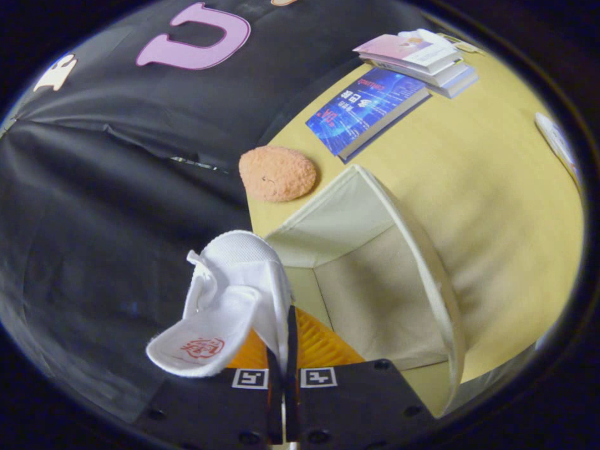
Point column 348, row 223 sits 234 mm from the camera.
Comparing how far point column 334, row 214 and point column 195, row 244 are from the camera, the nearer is point column 334, row 214.
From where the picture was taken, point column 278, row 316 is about 118 mm away.
